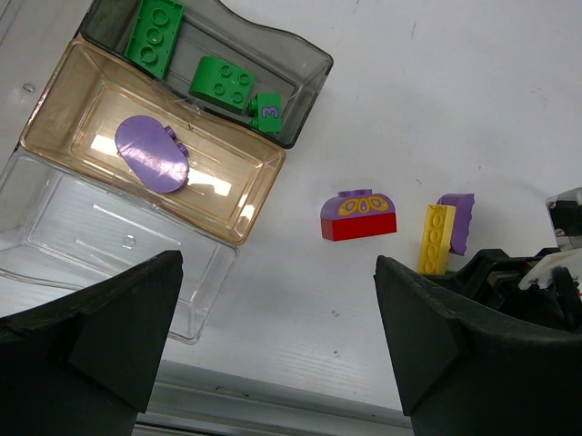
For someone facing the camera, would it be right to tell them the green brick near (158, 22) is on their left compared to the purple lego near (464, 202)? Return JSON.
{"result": "no"}

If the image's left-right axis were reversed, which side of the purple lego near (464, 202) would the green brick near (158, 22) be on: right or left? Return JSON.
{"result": "right"}

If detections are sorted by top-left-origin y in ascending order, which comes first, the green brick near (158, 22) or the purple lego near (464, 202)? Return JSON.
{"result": "the green brick"}

